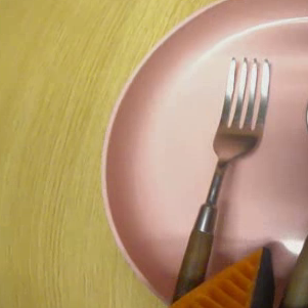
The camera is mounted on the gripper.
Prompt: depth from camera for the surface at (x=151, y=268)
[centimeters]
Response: 16.4 cm

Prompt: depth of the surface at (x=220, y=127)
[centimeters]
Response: 17.9 cm

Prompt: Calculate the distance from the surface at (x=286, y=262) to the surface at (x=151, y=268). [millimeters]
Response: 69 mm

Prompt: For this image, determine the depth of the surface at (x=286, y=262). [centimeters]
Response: 15.1 cm

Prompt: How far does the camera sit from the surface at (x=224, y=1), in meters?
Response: 0.173 m

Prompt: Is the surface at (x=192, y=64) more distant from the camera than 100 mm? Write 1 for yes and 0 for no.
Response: 1

